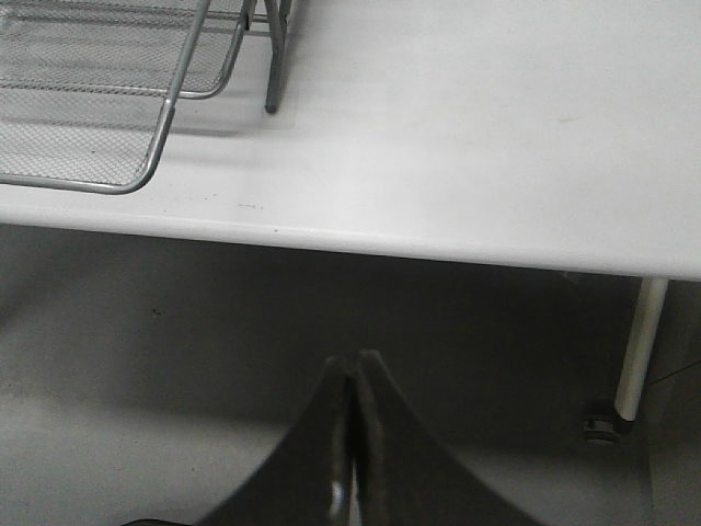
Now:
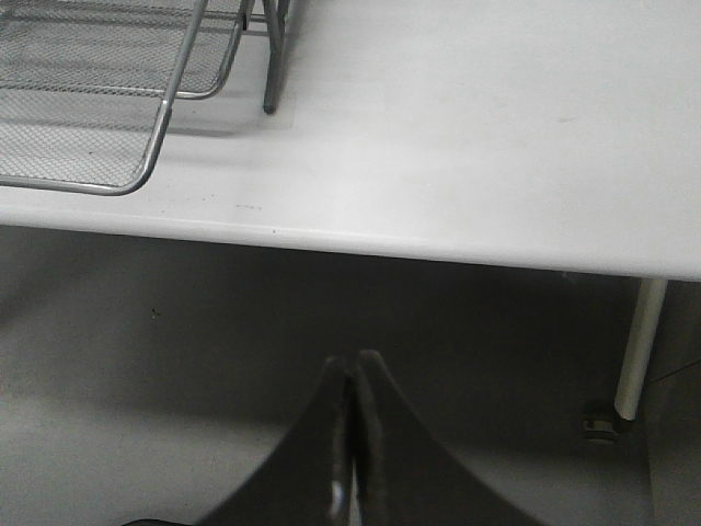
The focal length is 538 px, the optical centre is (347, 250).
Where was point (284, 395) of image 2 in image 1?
[284, 395]
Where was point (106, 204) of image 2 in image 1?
[108, 203]
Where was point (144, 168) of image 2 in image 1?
[146, 167]
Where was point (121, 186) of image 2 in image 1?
[123, 185]
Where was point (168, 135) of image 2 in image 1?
[170, 134]
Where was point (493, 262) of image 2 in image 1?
[494, 262]
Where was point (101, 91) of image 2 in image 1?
[104, 90]
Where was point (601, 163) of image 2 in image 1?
[602, 164]
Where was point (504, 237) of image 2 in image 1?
[505, 236]
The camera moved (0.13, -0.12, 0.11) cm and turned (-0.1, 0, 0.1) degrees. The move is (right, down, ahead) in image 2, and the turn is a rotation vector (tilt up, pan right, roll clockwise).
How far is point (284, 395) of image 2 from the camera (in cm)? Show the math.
Same point in image 1: (284, 395)
Lens distortion: small
Corrected for the turn = (284, 395) rotated by (0.1, 0, -0.1) degrees = (284, 394)
Disparity in y = 394 − 395 = -1 px, too small to triangulate
Depth ≈ 110.8 cm
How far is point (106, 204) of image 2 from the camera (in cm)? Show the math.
Same point in image 1: (108, 203)
Lens distortion: small
Corrected for the turn = (108, 203) rotated by (0.1, 0, -0.1) degrees = (108, 202)
Disparity in x = 108 − 106 = 2 px, too small to triangulate
Depth ≈ 42.9 cm
